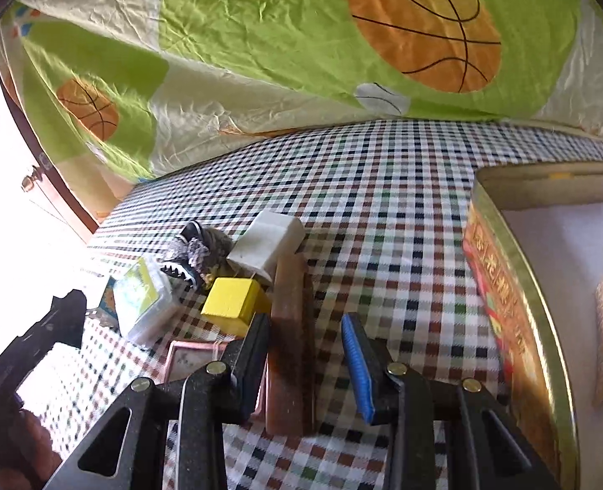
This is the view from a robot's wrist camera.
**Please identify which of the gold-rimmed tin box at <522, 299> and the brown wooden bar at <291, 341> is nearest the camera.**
The gold-rimmed tin box.

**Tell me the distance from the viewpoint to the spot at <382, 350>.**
86 mm.

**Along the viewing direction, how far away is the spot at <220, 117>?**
316 mm.

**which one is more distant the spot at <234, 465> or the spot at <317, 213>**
The spot at <317, 213>.

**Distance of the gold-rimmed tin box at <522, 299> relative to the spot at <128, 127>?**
505 mm.

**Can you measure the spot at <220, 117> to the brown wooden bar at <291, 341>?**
321 mm.

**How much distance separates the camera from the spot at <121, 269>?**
258 mm.

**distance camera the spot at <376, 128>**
285 mm.

